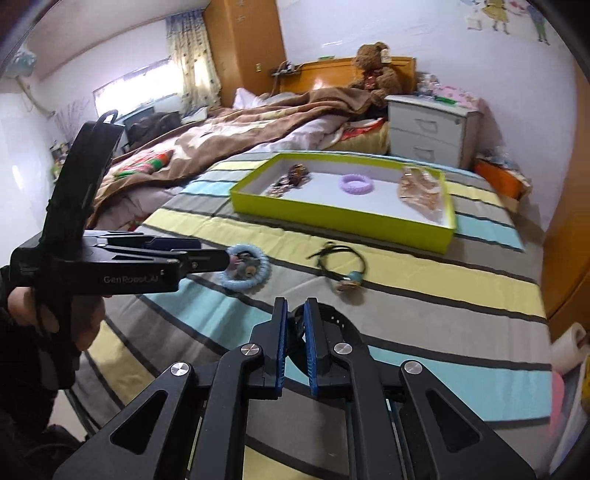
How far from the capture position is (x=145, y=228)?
0.325m

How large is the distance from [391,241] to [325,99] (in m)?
1.128

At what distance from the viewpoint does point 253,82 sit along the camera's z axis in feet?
5.802

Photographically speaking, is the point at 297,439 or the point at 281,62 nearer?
the point at 297,439

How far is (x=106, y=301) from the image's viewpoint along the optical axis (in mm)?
209

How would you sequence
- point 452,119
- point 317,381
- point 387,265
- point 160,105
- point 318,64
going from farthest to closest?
point 160,105, point 318,64, point 452,119, point 387,265, point 317,381

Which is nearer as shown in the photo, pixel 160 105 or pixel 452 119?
pixel 452 119

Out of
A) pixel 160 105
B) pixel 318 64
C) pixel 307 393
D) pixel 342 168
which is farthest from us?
pixel 160 105

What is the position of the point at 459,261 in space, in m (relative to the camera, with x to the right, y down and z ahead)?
(0.172, 0.014, 0.189)

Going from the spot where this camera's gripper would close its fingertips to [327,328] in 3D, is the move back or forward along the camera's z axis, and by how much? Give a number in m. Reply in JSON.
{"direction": "back", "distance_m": 0.034}

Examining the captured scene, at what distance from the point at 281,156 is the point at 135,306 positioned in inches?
12.93

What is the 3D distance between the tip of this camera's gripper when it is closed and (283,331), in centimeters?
4.0

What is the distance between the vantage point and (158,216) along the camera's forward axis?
0.346m

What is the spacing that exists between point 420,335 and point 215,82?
2.983 meters

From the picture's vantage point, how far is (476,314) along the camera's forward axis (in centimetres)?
14.3

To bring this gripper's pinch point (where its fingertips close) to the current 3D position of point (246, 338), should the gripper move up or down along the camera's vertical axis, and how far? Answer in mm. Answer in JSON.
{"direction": "down", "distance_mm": 35}

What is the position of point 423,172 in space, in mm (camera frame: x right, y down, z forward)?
(180, -104, 265)

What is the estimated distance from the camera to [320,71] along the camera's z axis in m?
1.463

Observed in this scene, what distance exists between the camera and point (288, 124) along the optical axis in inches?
35.96

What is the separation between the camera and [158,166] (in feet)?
2.506

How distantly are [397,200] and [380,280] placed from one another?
0.463ft

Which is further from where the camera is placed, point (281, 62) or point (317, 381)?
point (281, 62)

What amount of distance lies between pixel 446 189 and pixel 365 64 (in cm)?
116.1

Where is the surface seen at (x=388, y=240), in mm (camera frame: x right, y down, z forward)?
(100, -8, 224)

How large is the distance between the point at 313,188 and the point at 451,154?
83.6cm

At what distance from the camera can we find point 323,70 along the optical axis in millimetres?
1443

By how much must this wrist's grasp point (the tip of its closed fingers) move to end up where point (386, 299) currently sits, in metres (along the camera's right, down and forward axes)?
(0.077, 0.006, 0.046)
